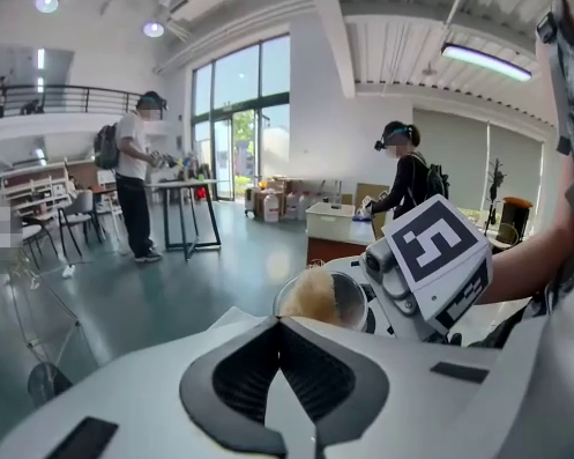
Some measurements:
| camera-to-hall at pixel (132,172) distance | 1.22 m. |
| camera-to-surface at (243,252) distance | 1.84 m. |
| camera-to-surface at (222,236) distance | 2.25 m. |
| camera-to-surface at (174,128) distance | 4.50 m. |
